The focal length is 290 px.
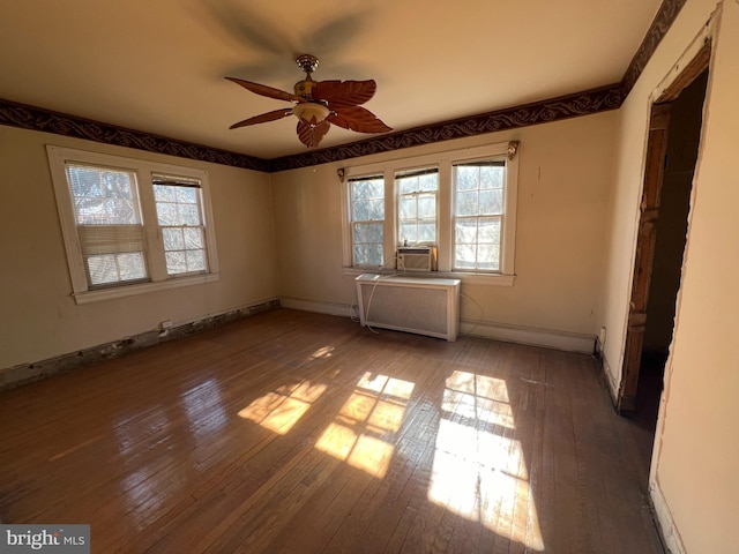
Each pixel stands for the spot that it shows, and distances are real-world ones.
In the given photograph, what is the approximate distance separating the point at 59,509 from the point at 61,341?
7.48 feet

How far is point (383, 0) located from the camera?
1548 mm

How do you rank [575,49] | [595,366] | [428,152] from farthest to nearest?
1. [428,152]
2. [595,366]
3. [575,49]

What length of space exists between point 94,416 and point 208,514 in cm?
157

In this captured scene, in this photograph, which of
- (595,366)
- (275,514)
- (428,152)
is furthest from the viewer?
(428,152)

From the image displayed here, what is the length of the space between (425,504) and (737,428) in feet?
3.97

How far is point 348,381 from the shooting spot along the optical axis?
8.73ft

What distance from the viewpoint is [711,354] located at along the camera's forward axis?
40.3 inches

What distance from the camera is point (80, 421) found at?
86.1 inches

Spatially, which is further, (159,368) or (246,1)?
(159,368)

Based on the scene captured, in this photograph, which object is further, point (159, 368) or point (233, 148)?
point (233, 148)

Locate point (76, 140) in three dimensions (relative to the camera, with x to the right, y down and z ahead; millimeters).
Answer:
(-3005, -1405, 3004)

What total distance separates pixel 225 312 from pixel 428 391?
344 cm

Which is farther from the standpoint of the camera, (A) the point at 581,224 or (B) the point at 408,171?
(B) the point at 408,171

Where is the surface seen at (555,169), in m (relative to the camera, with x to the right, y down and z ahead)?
(1.88, -1.09, 2.96)

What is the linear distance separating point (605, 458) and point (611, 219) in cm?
204

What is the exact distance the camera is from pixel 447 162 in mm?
3477

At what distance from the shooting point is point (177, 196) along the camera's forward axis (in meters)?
3.89

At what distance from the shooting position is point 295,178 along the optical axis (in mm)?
4746

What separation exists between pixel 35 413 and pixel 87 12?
2.84 meters

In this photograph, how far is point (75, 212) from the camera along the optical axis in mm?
3045

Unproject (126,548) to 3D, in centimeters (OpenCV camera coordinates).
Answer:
(-107, 119, 128)

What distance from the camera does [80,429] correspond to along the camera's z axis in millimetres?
2094
